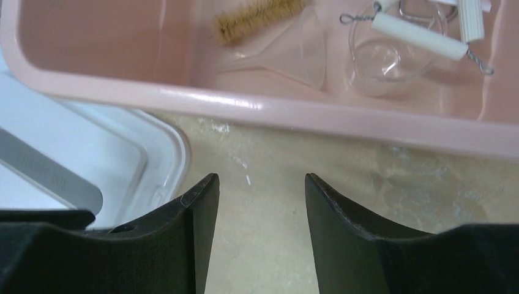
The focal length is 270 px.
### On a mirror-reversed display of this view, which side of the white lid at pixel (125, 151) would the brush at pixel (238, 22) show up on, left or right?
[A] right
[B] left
[B] left

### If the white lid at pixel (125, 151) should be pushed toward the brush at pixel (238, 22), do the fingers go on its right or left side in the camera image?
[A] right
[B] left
[B] left

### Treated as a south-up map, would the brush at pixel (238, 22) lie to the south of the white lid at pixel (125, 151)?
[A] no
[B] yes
[B] yes

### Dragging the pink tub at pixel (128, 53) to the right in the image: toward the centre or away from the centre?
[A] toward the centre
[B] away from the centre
[A] toward the centre

